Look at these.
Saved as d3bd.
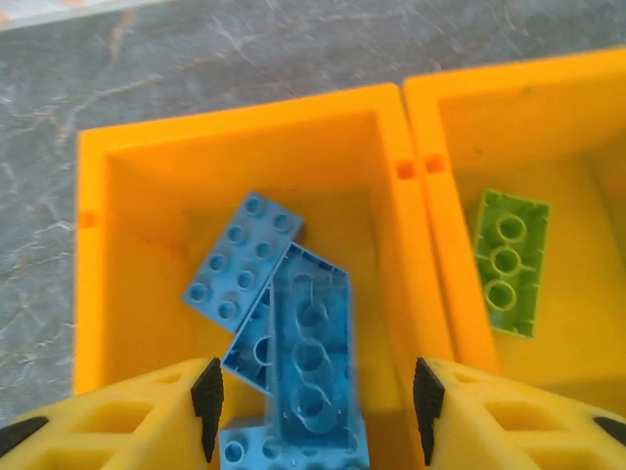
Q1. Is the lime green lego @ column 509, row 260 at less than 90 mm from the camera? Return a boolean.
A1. False

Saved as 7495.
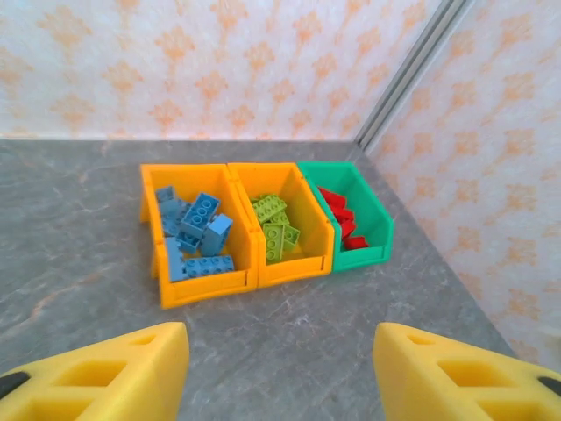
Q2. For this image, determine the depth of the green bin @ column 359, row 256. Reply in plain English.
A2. The green bin @ column 359, row 256 sits about 531 mm away.

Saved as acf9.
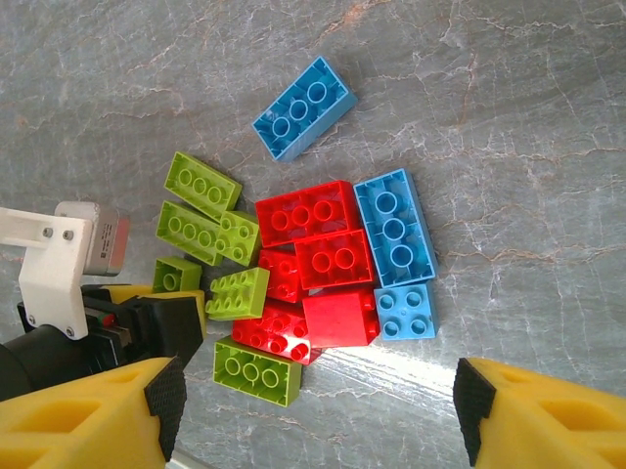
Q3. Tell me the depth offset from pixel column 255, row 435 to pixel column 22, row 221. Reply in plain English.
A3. -91 mm.

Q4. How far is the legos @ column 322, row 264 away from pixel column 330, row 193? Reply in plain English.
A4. Close to 46 mm.

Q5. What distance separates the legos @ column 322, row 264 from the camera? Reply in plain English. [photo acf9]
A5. About 245 mm.

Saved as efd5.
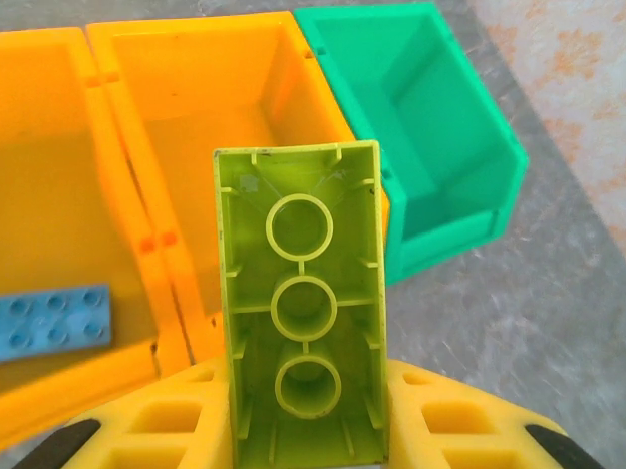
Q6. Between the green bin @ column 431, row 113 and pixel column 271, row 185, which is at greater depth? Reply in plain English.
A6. Probably the green bin @ column 431, row 113.

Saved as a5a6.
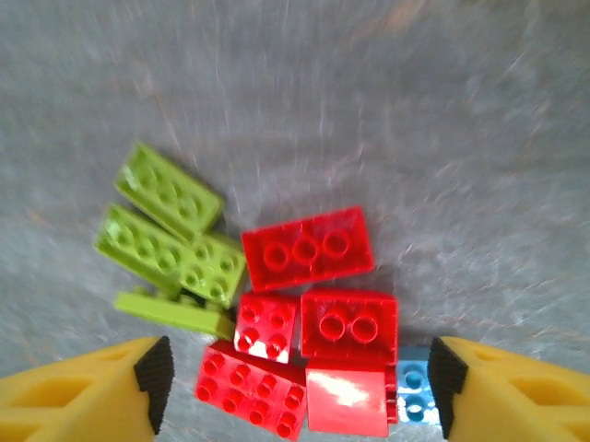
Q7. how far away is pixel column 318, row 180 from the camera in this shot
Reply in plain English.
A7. It's roughly 202 mm from the lens.

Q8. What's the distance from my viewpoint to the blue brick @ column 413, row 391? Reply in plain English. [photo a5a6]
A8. Roughly 171 mm from the viewpoint.

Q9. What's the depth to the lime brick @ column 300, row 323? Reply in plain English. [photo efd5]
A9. I'd say 86 mm.

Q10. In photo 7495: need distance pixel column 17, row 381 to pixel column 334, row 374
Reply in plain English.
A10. The distance is about 432 mm.

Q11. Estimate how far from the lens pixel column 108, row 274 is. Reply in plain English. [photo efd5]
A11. The depth is 230 mm.

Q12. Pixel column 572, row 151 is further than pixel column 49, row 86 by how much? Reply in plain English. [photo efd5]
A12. Depth difference is 246 mm.

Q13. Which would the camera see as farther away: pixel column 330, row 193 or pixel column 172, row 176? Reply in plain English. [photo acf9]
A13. Pixel column 172, row 176, I'd say.

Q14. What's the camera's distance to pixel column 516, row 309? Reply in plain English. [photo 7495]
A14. Its depth is about 613 mm.

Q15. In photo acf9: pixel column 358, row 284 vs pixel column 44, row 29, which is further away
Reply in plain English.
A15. Pixel column 44, row 29 is more distant.

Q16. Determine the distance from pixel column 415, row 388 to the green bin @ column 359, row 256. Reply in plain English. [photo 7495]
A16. Straight line: 475 mm.

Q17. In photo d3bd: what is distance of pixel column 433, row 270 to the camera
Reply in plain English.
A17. 121 mm from the camera.

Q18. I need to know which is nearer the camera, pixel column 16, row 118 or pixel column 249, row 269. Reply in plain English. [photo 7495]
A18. Should be pixel column 249, row 269.

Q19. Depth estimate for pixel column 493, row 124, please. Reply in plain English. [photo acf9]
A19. Around 216 mm.

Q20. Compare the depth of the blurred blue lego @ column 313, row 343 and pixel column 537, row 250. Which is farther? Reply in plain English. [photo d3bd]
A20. Probably pixel column 537, row 250.

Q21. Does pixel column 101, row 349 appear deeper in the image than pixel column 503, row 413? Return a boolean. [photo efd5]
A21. True

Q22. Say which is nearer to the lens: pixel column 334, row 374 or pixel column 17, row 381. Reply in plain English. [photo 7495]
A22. It looks like pixel column 17, row 381 is nearer.

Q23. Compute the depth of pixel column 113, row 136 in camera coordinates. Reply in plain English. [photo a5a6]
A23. Maybe 234 mm.

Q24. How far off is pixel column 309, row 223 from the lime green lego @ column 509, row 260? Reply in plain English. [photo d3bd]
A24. ~97 mm

